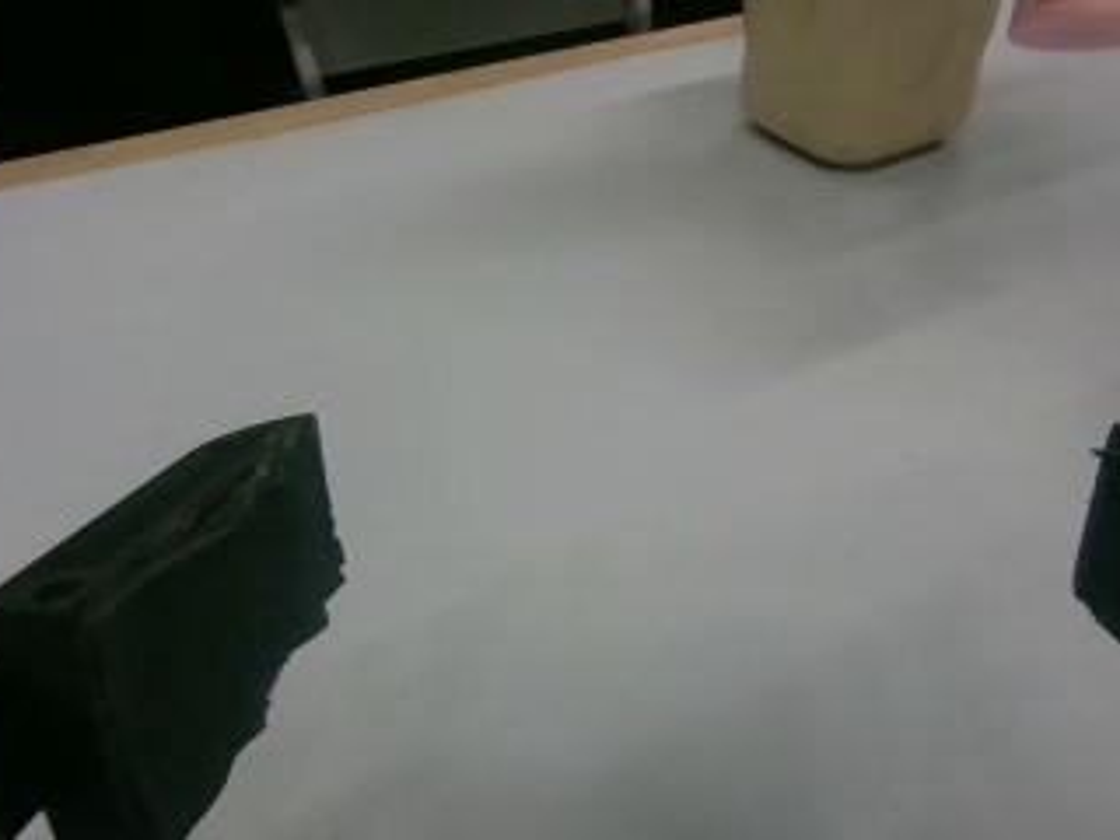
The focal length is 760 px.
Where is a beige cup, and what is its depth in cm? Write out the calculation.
Location: (859, 64)
Opposite edges: (743, 82), (974, 82)
Apparent size = 974 - 743 = 231 px
Actual size ≈ 9.6 cm
Distance from the camera = focal length · actual size / apparent size = 760 · 9.6 / 231 = 31.6 cm
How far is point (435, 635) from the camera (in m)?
0.163
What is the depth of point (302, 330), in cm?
24.6
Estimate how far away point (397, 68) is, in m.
1.598
